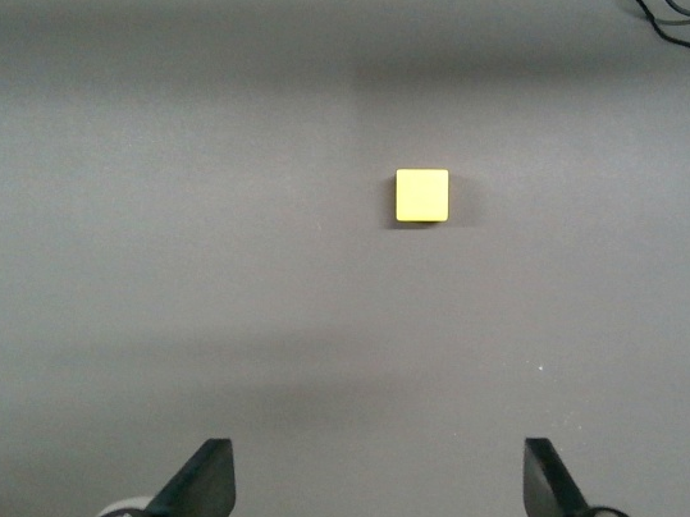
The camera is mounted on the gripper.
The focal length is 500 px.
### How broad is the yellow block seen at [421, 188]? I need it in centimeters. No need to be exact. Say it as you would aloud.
five centimetres

